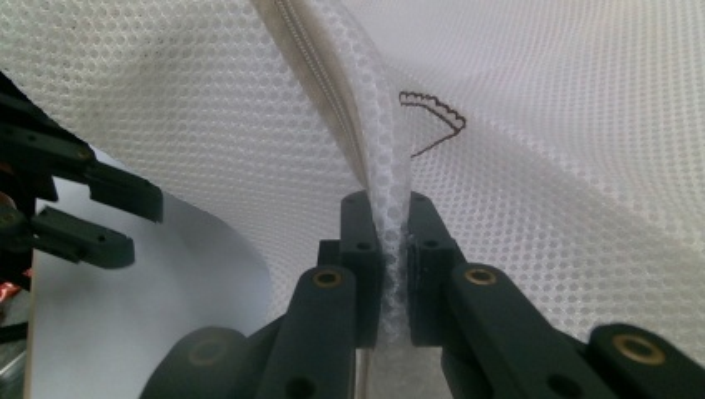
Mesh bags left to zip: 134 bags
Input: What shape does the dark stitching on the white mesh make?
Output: The dark stitching makes a pointed, wedge-like shape, with its tip toward the right.
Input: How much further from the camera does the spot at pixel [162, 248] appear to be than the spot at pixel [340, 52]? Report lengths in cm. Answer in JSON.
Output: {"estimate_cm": 13}
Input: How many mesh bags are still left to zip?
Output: There are 134 bags left to zip.
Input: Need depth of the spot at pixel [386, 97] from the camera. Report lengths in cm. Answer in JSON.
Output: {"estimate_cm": 10}
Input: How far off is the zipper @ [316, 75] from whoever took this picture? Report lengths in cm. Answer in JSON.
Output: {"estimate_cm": 12}
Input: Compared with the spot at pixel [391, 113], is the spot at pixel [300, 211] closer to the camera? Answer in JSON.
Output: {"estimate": false}
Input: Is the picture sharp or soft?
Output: The picture is somewhat soft and grainy, though the main things in it can still be made out.
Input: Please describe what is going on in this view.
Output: A dark gripper is pinching a folded edge of white mesh fabric between its two fingers. A zipper runs along the fabric near the fold, and part of another dark gripper shows at the left, in front of a smooth pale surface.
